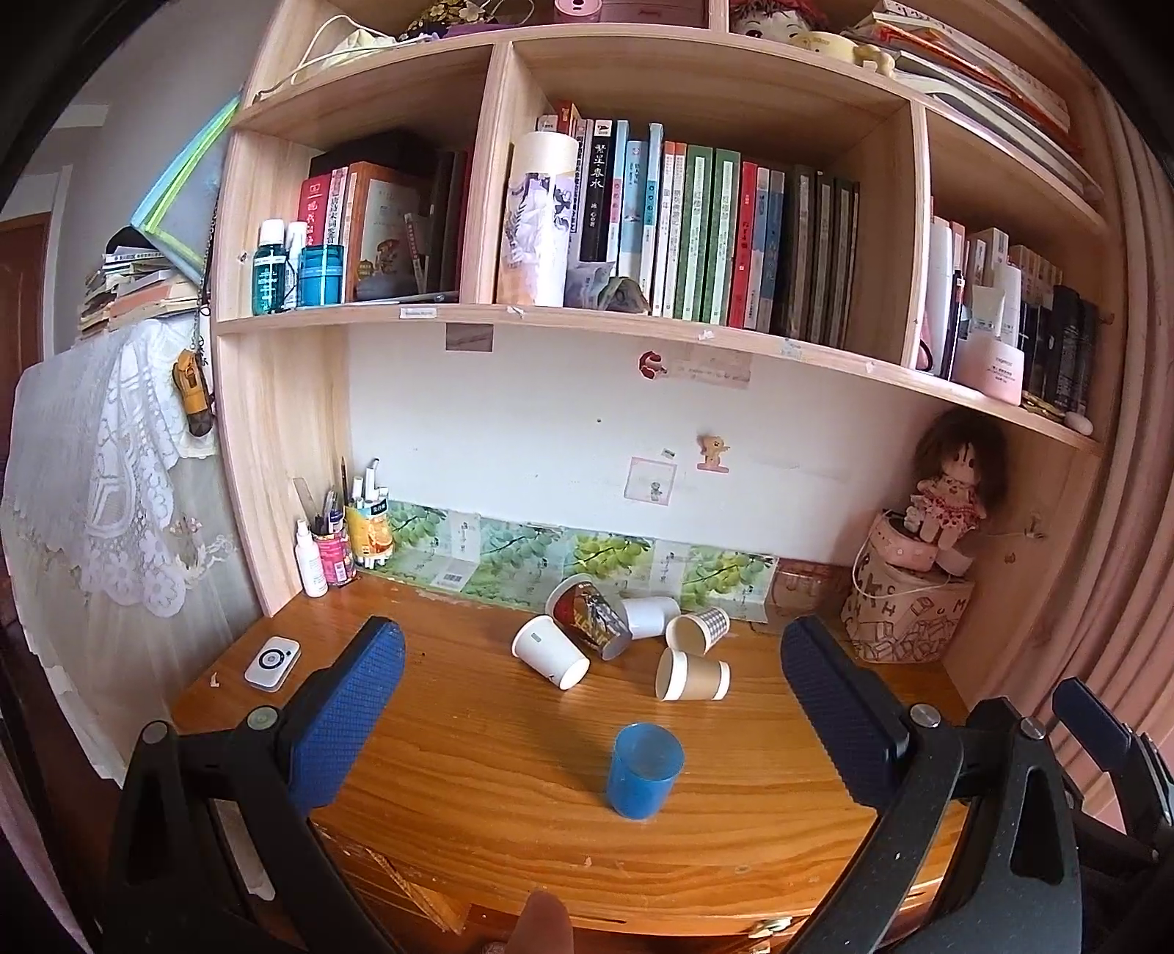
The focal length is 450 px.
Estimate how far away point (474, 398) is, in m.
0.710
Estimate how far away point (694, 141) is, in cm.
45.9
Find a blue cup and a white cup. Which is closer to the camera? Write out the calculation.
Blue cup: at (646, 756), depth ≈ 35.9 cm
White cup: at (544, 647), depth ≈ 55.3 cm
Depths: 35.9 < 55.3
Answer: blue cup
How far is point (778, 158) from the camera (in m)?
0.450
